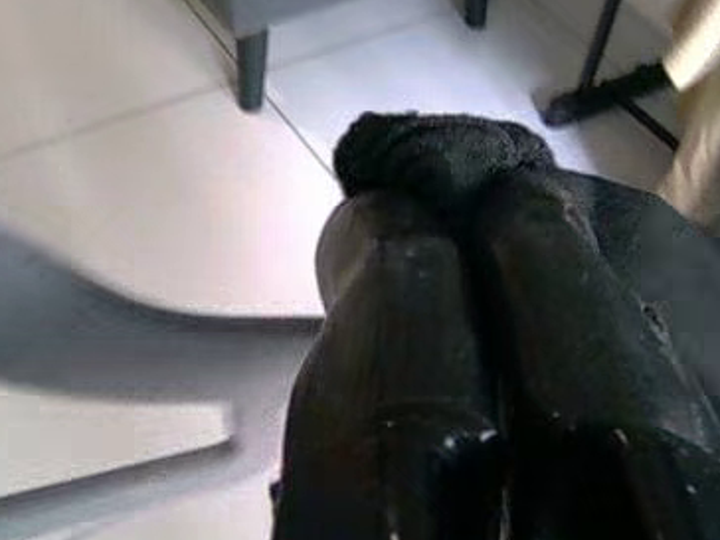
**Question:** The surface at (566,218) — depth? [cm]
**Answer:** 8.0 cm

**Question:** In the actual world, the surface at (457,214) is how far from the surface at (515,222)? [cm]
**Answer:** 0.6 cm

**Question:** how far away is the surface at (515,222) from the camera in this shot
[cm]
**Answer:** 7.7 cm

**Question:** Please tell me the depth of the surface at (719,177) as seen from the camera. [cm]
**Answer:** 89.2 cm

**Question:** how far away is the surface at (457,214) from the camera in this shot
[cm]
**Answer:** 8.0 cm

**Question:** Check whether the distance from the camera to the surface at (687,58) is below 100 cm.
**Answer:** Yes

